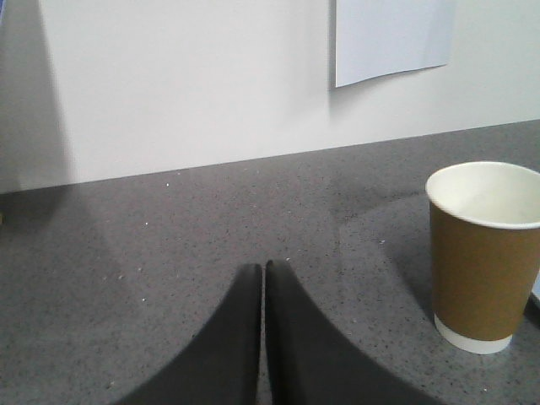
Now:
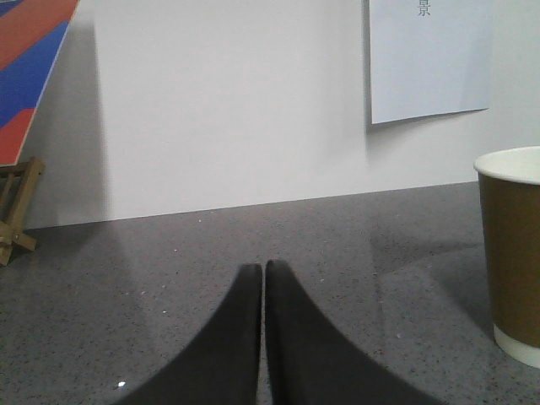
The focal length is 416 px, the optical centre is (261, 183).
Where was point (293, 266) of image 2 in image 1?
[260, 242]
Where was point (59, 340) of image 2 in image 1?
[47, 335]
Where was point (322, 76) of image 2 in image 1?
[284, 33]
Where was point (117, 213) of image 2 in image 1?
[82, 175]
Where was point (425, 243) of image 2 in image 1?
[381, 213]
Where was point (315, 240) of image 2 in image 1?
[281, 211]
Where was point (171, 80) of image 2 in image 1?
[124, 39]
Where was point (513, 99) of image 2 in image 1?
[470, 54]
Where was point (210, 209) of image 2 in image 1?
[176, 170]
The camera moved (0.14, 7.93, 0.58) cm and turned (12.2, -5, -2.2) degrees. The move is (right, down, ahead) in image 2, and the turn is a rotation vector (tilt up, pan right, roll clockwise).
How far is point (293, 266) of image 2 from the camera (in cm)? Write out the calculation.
Match in image 1: (260, 242)
Lens distortion: small
Without the rotation = (260, 242) rotated by (-12.2, 5, 2.2) degrees = (293, 338)
Shift in y = 338 - 266 = 72 px
Pixels from centre = 338 - 183 = 155 px
Depth = (focal length * move down - pixels from centre * move ahead) / shift = (416 * 7.93 - 155 * 0.58) / 72 = (3298.88 - 89.9) / 72 = 3208.98 / 72 = 44.6 cm
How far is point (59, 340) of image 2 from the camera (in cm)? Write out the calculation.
Match in image 1: (47, 335)
Lens distortion: small
Without the rotation = (47, 335) rotated by (-12.2, 5, 2.2) degrees = (64, 428)
Shift in y = 428 - 340 = 88 px
Pixels from centre = 428 - 183 = 245 px
Depth = (focal length * move down - pixels from centre * move ahead) / shift = (416 * 7.93 - 245 * 0.58) / 88 = (3298.88 - 142.1) / 88 = 3156.78 / 88 = 35.9 cm
